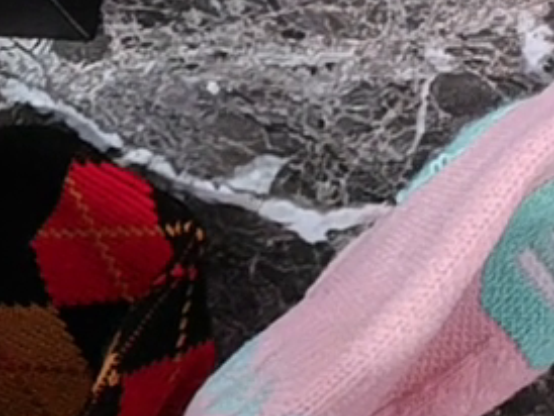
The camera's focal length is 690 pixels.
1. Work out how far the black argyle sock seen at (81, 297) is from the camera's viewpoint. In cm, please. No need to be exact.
Its depth is about 15 cm.
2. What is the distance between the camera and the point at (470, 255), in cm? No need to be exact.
It's 10 cm away.
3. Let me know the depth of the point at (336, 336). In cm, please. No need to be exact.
The camera is 10 cm from the point at (336, 336).
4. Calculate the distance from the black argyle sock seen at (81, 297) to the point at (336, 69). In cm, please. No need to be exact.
It comes to 8 cm.
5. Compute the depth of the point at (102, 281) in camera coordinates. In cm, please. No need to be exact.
Roughly 15 cm from the viewpoint.
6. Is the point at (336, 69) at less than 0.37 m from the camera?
Yes
